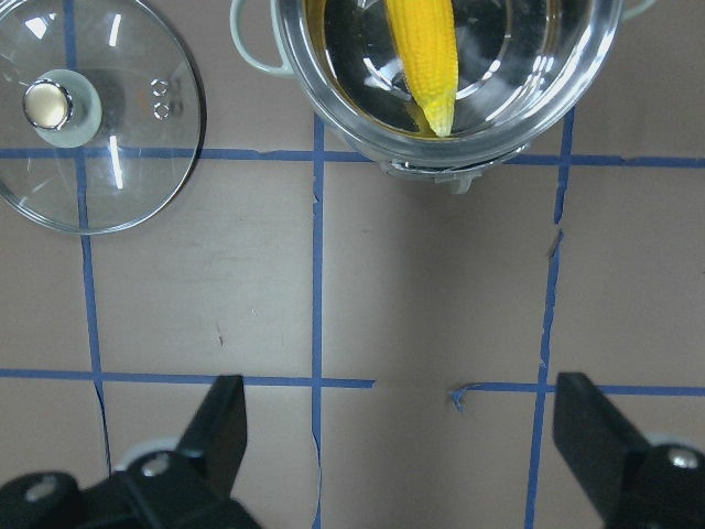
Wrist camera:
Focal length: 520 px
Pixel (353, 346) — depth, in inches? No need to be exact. About 22 inches.
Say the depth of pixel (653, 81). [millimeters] About 491 millimeters.
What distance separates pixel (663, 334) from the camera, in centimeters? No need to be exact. Looks like 54 centimeters.
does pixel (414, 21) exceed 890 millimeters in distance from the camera No.
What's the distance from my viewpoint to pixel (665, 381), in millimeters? Roughly 546 millimeters from the viewpoint.
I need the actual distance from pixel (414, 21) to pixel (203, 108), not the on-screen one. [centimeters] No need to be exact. ~23 centimeters
